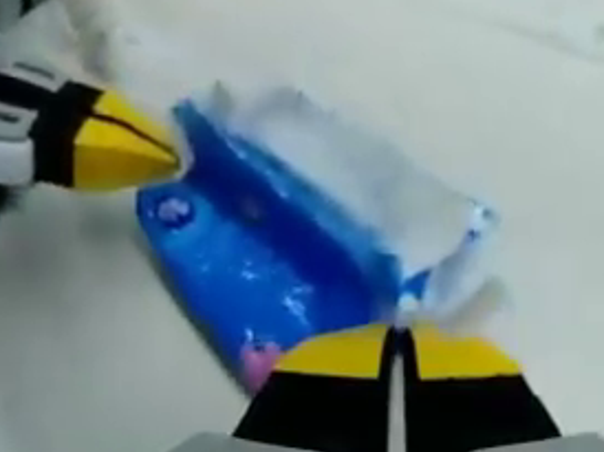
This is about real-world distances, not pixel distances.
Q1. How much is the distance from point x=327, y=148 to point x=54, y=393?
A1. Roughly 6.9 inches in a straight line.

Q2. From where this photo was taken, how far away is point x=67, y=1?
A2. Close to 12.4 inches.

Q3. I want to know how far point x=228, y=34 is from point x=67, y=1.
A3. Straight line: 5.7 inches.

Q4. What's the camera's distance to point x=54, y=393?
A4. Looks like 7.6 inches.

